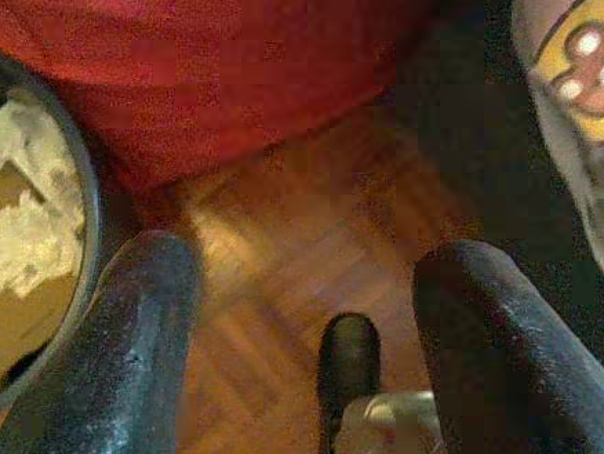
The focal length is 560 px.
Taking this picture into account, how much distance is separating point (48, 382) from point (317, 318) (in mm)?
600

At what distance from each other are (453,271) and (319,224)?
1.876 ft

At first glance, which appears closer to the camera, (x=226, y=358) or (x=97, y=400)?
(x=97, y=400)

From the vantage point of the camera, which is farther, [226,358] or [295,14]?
[226,358]

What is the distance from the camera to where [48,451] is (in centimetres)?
5.4

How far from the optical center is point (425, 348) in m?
0.105

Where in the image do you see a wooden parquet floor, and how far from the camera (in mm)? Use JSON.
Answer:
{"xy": [251, 253], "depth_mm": 657}

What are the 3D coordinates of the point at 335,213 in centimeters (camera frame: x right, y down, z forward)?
(3.9, -1.6, 66.8)

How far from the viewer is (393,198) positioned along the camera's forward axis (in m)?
0.675

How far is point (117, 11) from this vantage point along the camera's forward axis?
30.7 centimetres

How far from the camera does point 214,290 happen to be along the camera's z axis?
0.649 metres

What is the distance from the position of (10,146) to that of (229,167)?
0.250 meters

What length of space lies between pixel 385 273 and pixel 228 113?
0.921 ft

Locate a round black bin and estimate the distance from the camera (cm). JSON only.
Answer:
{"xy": [93, 218], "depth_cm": 39.4}

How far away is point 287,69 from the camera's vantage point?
466 mm

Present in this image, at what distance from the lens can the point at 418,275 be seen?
106 mm

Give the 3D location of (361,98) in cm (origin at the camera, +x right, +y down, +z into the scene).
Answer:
(6.4, -13.9, 61.3)

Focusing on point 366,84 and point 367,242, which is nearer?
point 366,84

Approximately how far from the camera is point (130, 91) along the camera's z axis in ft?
1.315
